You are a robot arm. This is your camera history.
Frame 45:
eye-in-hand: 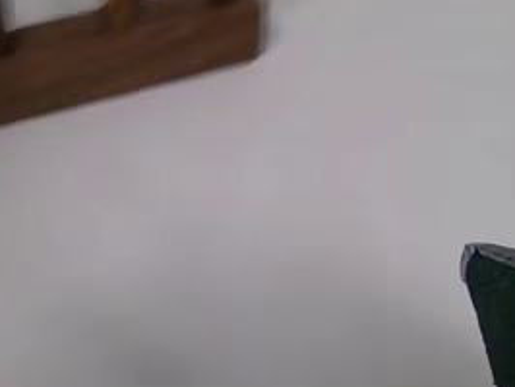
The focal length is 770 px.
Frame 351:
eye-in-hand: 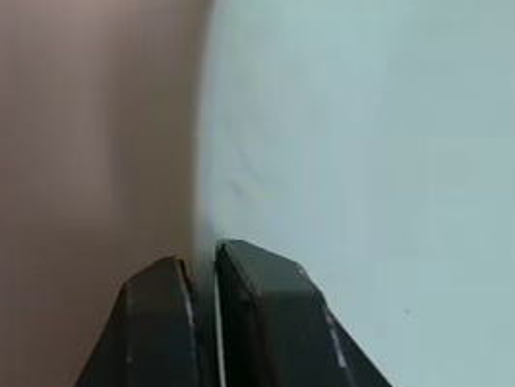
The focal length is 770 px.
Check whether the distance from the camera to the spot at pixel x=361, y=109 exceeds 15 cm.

no

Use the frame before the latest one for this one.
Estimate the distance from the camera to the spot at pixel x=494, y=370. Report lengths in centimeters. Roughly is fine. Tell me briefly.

Maybe 10 cm.

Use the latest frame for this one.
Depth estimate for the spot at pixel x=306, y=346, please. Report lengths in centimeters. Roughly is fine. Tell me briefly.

Somewhere near 7 cm.

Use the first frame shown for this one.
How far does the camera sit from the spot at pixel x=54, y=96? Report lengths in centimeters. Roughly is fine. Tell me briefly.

Close to 24 cm.

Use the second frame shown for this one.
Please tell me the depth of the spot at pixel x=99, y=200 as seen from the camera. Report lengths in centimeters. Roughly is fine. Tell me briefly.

Close to 11 cm.

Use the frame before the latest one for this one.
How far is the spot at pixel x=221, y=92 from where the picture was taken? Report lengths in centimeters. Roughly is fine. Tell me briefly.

26 cm from the camera.

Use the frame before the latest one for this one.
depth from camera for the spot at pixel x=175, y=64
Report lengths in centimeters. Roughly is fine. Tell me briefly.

About 26 cm from the camera.

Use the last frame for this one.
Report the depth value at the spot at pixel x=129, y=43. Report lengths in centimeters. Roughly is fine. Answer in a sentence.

The depth is 12 cm.

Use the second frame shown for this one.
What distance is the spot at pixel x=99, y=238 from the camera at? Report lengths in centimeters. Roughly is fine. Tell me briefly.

10 cm.

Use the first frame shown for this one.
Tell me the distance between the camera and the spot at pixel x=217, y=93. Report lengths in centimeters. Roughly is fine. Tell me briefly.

26 cm.

